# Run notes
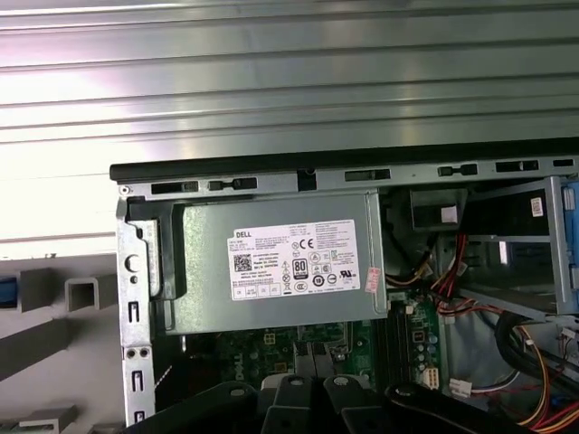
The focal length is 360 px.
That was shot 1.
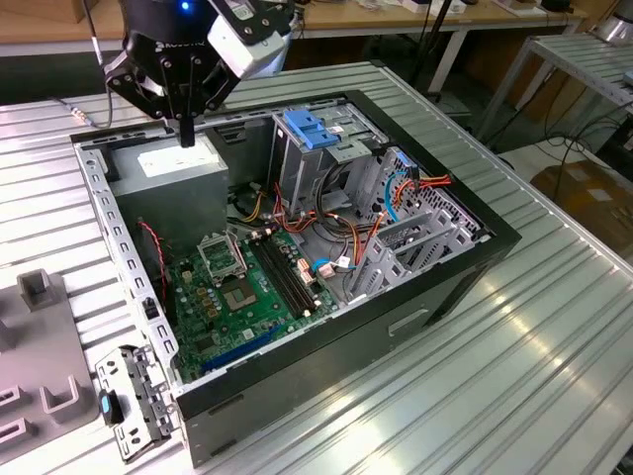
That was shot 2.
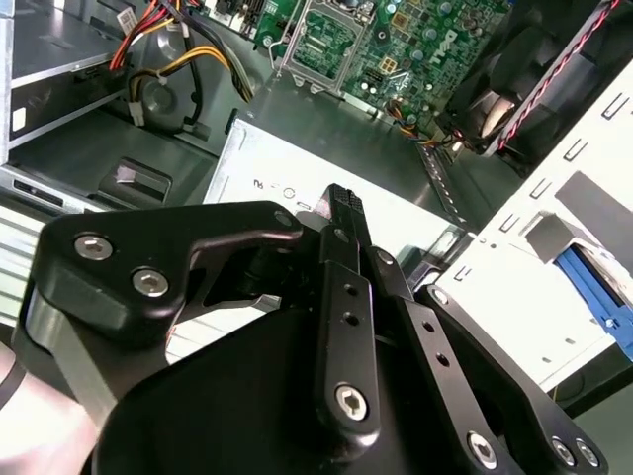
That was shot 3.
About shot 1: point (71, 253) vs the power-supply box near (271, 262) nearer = power-supply box near (271, 262)
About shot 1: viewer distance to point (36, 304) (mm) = 336
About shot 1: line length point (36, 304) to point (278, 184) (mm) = 285
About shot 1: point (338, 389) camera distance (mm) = 110
